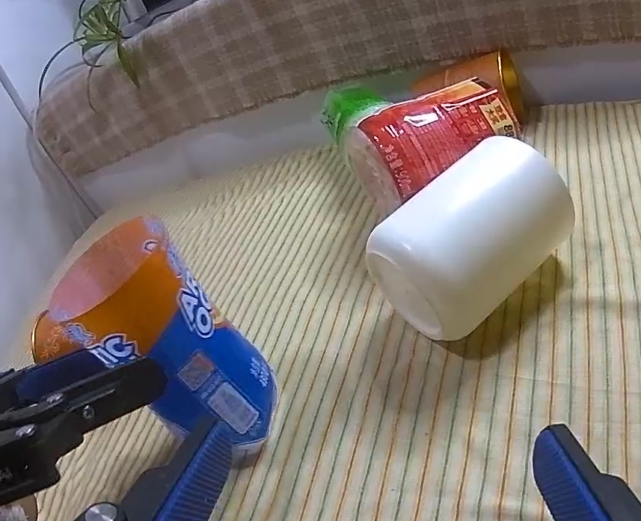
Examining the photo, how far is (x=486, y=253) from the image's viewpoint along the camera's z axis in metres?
0.20

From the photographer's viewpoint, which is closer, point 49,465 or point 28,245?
point 49,465

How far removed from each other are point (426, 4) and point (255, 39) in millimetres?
167

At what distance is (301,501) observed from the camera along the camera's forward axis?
0.20 metres

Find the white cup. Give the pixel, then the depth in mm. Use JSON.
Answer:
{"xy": [474, 247], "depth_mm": 201}

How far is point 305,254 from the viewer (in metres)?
0.34

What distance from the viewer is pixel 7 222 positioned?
54.2cm

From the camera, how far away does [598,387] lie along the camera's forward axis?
179 millimetres

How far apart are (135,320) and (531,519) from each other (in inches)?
7.20

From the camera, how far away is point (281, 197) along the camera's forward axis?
1.378 ft

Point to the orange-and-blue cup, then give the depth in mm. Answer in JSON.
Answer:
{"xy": [164, 333], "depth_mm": 187}

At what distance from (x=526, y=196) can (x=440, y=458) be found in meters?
0.13

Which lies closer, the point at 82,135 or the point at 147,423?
the point at 147,423

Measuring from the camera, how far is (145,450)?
0.27 meters

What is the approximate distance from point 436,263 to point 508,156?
0.07m

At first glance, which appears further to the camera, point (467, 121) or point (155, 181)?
point (155, 181)

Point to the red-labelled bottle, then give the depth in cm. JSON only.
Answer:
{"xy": [425, 131], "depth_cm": 26.4}

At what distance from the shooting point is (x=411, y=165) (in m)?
0.26

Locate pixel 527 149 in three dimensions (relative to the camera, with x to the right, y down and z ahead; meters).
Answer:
(0.104, -0.058, 0.212)

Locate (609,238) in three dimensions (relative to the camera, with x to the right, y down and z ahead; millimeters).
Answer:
(172, -16, 236)
